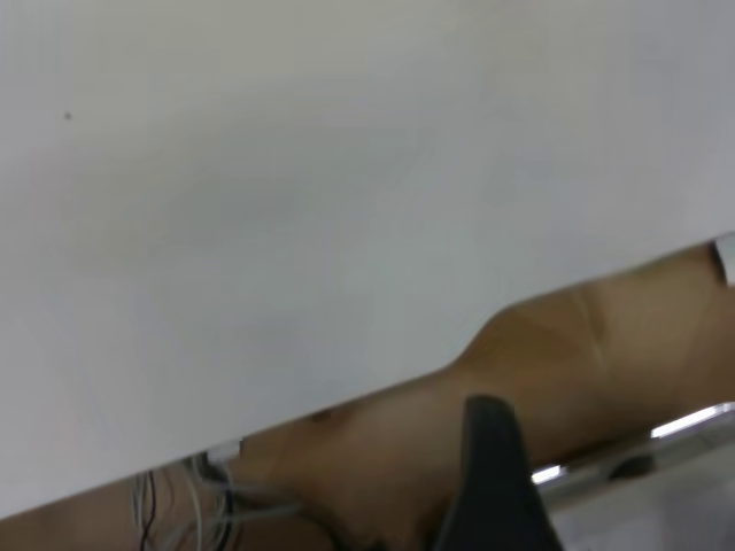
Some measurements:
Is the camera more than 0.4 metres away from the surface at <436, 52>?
yes

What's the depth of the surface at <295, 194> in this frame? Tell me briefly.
The z-distance from the camera to the surface at <295, 194> is 0.472 metres.

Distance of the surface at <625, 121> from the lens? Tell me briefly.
In this image, the depth of the surface at <625, 121> is roughly 0.483 metres.

